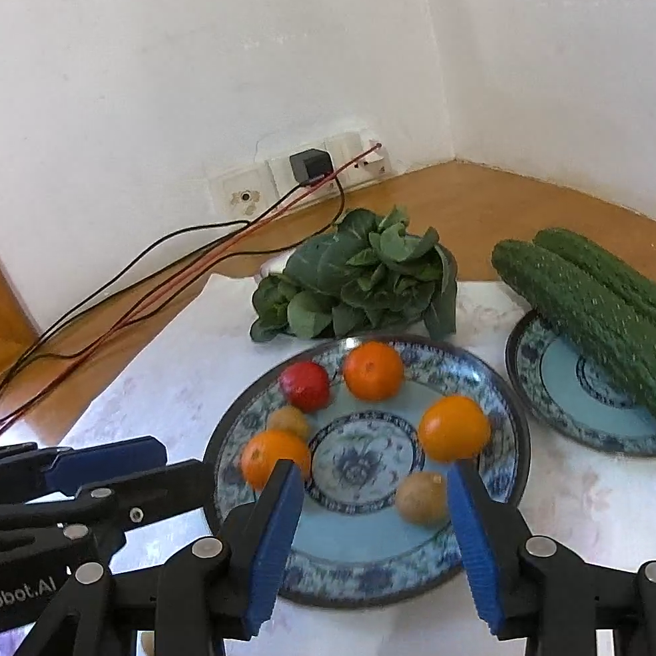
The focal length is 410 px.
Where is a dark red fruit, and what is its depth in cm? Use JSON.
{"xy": [304, 381], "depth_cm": 23.4}
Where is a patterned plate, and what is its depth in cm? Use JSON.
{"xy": [567, 389], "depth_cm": 22.5}
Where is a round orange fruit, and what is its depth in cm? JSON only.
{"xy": [267, 447], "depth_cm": 19.5}
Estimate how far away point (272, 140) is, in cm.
51.2
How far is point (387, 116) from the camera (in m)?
0.57
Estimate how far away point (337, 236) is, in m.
0.27
